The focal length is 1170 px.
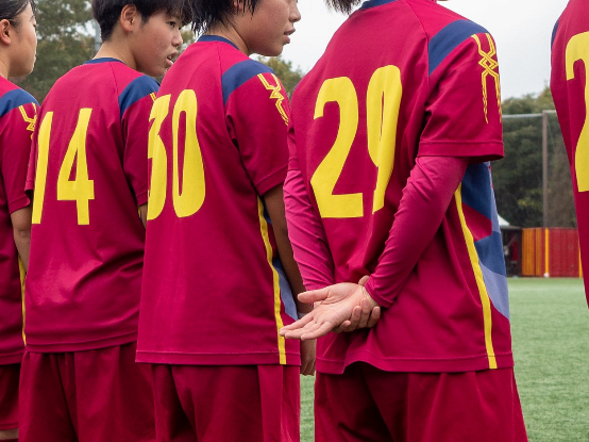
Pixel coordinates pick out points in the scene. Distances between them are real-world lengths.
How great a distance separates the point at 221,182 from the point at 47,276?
0.79 metres

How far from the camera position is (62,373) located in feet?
11.3

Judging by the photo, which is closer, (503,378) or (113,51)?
(503,378)

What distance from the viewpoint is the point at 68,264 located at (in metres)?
3.40

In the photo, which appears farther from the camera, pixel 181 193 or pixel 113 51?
pixel 113 51

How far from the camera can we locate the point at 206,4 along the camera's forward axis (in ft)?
10.2

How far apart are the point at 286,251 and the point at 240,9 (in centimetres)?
66

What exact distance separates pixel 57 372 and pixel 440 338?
145 cm

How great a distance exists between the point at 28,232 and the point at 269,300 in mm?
1075

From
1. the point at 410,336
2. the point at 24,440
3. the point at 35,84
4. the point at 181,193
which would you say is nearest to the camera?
the point at 410,336

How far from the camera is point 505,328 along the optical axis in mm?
2472

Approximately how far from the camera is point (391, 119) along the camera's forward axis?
2.50 m

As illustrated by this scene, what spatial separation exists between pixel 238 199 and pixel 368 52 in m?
0.56

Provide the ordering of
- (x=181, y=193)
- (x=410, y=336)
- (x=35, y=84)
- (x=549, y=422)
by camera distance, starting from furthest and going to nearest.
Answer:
1. (x=35, y=84)
2. (x=549, y=422)
3. (x=181, y=193)
4. (x=410, y=336)

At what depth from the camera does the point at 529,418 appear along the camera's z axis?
8.61m

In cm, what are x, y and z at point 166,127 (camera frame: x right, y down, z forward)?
(-33, -24, 304)

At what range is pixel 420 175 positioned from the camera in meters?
2.39

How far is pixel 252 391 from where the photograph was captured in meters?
2.91

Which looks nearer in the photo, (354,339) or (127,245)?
(354,339)

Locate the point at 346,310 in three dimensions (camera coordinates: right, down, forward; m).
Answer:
(0.11, 0.19, 2.45)

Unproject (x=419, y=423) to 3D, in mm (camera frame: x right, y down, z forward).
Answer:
(258, 416, 2416)

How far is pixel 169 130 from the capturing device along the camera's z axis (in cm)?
302

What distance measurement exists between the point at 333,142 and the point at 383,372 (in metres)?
0.52
